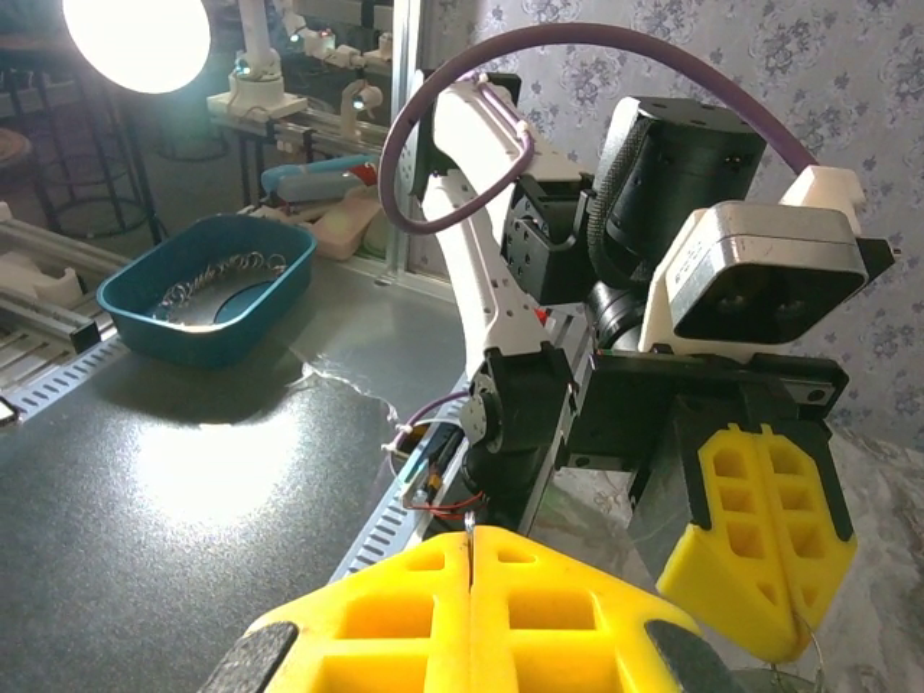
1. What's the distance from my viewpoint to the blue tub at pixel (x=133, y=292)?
Estimated at 62.0 centimetres.
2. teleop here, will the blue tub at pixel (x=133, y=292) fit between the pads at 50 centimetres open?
yes
